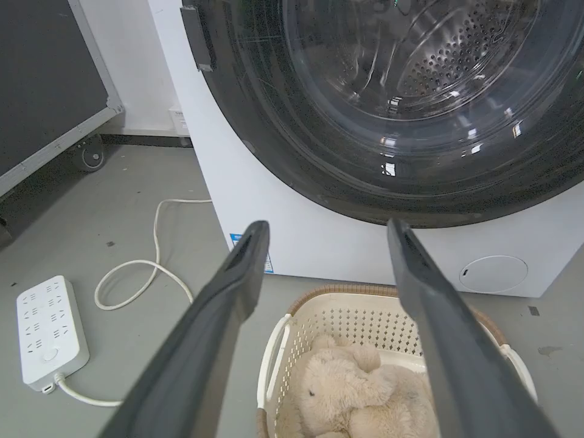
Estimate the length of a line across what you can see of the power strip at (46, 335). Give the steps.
True size ≈ 11.0 cm
Opposite edges: (19, 343), (81, 327)
Apparent size = √((81 − 19)² + (343 − 327)²) = 64 px
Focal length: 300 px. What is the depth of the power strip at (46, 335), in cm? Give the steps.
Depth = focal length × true size / apparent size = 300 × 11.0 / 64 = 51.6 cm
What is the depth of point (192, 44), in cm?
30.4
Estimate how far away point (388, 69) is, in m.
0.369
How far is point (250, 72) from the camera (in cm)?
32.9
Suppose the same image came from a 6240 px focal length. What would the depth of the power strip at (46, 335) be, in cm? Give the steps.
Depth = focal length × true size / apparent size = 6240 × 11.0 / 64 = 1072.5 cm
